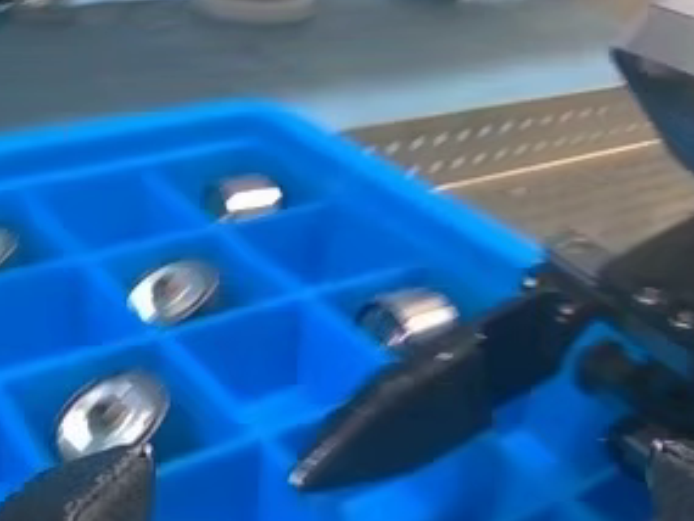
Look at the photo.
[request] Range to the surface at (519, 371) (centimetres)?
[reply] 22.5 cm
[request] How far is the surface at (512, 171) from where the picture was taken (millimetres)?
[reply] 527 mm
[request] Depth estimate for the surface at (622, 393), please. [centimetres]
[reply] 22.3 cm
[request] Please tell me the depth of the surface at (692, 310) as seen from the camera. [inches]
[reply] 7.8 in
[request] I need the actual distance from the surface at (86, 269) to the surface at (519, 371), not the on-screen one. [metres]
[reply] 0.155 m
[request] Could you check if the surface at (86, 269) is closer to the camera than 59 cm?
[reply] Yes
